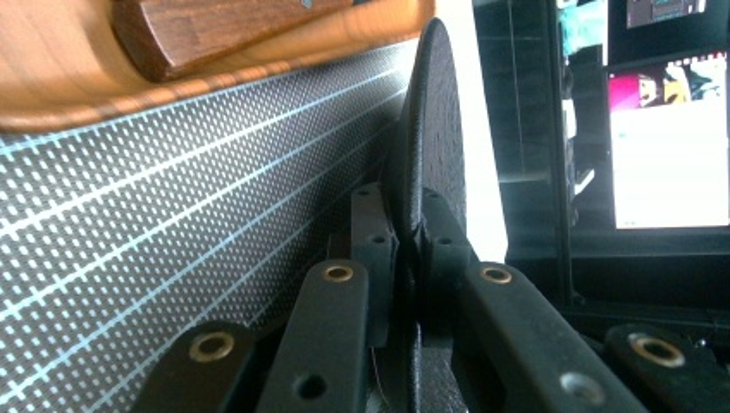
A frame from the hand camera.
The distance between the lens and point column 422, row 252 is 8.6 centimeters.
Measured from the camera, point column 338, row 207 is 15.6 centimeters away.
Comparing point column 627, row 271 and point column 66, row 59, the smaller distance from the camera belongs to point column 66, row 59.
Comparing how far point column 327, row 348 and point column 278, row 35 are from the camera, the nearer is point column 327, row 348.
